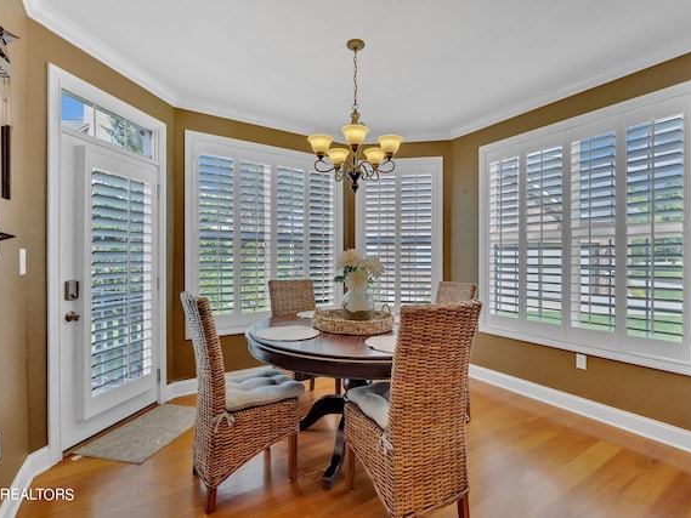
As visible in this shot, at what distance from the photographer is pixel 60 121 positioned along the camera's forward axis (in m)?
2.37

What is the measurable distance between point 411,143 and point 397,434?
3494mm

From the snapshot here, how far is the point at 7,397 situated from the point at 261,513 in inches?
53.9

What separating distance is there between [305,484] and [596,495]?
156cm

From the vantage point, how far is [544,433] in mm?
2704

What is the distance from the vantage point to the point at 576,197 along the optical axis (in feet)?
9.94

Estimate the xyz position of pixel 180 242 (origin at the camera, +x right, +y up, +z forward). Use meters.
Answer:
(-1.48, 0.15, 3.44)

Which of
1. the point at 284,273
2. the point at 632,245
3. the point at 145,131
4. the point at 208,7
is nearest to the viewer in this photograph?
the point at 208,7

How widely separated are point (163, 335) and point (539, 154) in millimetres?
3628

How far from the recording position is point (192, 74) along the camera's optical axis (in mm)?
3003

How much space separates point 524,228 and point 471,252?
0.67m

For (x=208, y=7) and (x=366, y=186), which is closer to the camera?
(x=208, y=7)

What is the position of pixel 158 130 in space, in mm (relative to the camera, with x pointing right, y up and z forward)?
(-1582, 1092, 3254)

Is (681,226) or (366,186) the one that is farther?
(366,186)

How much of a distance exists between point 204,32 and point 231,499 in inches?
108

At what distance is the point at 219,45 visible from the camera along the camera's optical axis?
2.57 metres

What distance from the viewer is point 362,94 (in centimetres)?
330

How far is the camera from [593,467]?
2.25 m

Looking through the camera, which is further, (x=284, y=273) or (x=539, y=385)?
(x=284, y=273)

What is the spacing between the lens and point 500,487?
2072 mm

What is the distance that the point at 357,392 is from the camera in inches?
79.4

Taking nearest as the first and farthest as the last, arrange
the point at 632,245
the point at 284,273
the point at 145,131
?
the point at 632,245 → the point at 145,131 → the point at 284,273

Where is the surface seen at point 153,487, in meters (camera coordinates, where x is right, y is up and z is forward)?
(-1.04, -1.24, 2.09)
